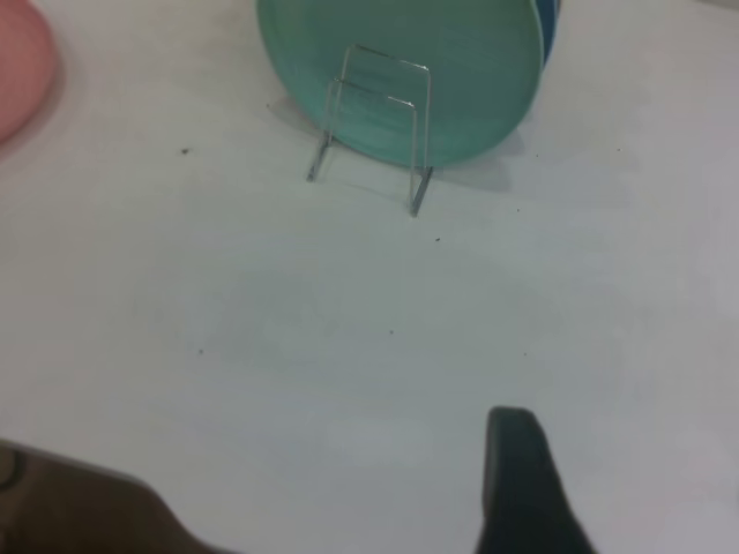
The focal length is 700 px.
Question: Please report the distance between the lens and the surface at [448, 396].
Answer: Somewhere near 451 mm.

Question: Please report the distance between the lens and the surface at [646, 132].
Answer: Somewhere near 587 mm.

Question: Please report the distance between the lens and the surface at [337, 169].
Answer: Somewhere near 545 mm.

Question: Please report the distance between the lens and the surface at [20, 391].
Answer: Somewhere near 434 mm.

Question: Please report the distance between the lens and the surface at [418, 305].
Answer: Somewhere near 485 mm.

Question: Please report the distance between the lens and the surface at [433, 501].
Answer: Somewhere near 415 mm.

